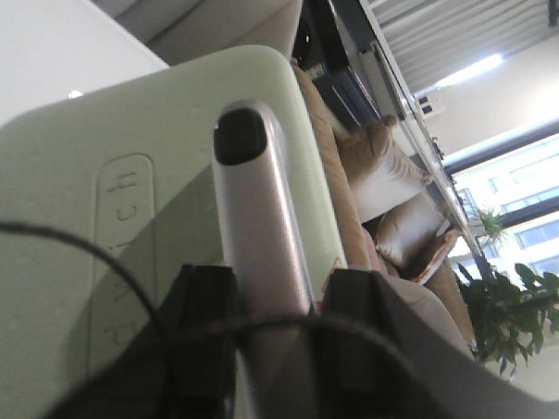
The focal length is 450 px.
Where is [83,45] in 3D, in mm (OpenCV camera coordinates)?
(-202, -169, 468)

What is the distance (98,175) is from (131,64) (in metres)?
0.429

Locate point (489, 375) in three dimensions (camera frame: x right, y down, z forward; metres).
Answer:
(0.033, 0.026, 0.074)

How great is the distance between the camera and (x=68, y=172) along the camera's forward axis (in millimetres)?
163

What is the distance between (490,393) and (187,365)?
4.8 centimetres

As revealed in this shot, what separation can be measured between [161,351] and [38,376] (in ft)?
0.267

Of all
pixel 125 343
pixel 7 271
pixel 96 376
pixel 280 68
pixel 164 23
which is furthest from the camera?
pixel 164 23

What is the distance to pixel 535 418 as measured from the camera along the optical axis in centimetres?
6.1

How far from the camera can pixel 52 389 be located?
0.443 feet

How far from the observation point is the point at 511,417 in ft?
0.203

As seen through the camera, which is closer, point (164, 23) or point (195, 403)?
point (195, 403)

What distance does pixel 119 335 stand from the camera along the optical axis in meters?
0.134

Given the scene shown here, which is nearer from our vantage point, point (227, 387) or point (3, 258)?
point (227, 387)

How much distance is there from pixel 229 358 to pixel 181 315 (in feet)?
0.044

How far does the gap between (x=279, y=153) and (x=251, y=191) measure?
0.016 metres

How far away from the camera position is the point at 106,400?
0.068 metres

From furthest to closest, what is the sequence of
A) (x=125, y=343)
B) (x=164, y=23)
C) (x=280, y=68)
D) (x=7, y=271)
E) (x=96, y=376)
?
(x=164, y=23) > (x=280, y=68) > (x=7, y=271) > (x=125, y=343) > (x=96, y=376)

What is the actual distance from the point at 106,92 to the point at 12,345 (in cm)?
10.3

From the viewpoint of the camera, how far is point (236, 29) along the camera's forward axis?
1.118 meters

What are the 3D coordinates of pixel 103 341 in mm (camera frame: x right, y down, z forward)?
(-52, 39, 135)

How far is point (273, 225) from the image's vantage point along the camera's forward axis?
0.101 m

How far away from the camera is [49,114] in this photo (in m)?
0.201
